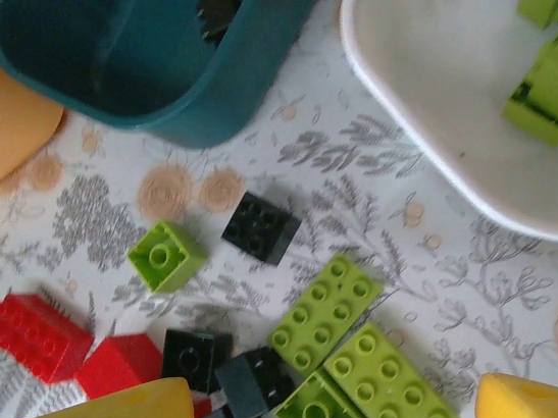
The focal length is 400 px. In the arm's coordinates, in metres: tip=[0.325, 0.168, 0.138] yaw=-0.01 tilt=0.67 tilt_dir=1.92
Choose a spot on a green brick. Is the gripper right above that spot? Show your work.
Green brick: at (400, 403)
Where the gripper would land: (390, 355)
Gap right in the picture ≈ 0.003 m
Gap up in the picture ≈ -0.022 m
Picture right, in the arm's axes = (cos(yaw), sin(yaw)) = (cos(-0.01), sin(-0.01)) = (1.000, -0.010)
Picture up, in the arm's axes = (-sin(yaw), cos(yaw)) = (0.010, 1.000)
Move = gap right × picture right + gap up × picture up = 0.003 × (1.000, -0.010) + (-0.022) × (0.010, 1.000) = (0.003, -0.022) m
Target = tip + move = (0.325, 0.168) + (0.003, -0.022) = (0.328, 0.146) m
Length of the move = √(0.003² + (-0.022)²) = 0.022 m
Lined up (within 0.02 m)? 0.022 ≥ 0.02, so no
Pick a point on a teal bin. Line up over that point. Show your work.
Teal bin: at (130, 63)
Where the gripper would land: (390, 355)
Gap right in the picture ≈ -0.175 m
Gap up in the picture ≈ 0.197 m
Picture right, in the arm's axes = (cos(yaw), sin(yaw)) = (cos(-0.01), sin(-0.01)) = (1.000, -0.010)
Picture up, in the arm's axes = (-sin(yaw), cos(yaw)) = (0.010, 1.000)
Move = gap right × picture right + gap up × picture up = -0.175 × (1.000, -0.010) + 0.197 × (0.010, 1.000) = (-0.173, 0.199) m
Target = tip + move = (0.325, 0.168) + (-0.173, 0.199) = (0.152, 0.367) m
Length of the move = √((-0.173)² + 0.199²) = 0.264 m
Lined up to begin with (within 0.02 m)? 0.264 ≥ 0.02, so no
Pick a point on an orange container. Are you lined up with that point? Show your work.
Orange container: at (31, 117)
Where the gripper would land: (390, 355)
Gap right in the picture ≈ -0.229 m
Gap up in the picture ≈ 0.152 m
Picture right, in the arm's axes = (cos(yaw), sin(yaw)) = (cos(-0.01), sin(-0.01)) = (1.000, -0.010)
Picture up, in the arm's axes = (-sin(yaw), cos(yaw)) = (0.010, 1.000)
Move = gap right × picture right + gap up × picture up = -0.229 × (1.000, -0.010) + 0.152 × (0.010, 1.000) = (-0.227, 0.154) m
Target = tip + move = (0.325, 0.168) + (-0.227, 0.154) = (0.098, 0.322) m
Length of the move = √((-0.227)² + 0.154²) = 0.274 m
Lined up (within 0.02 m)? 0.274 ≥ 0.02, so no
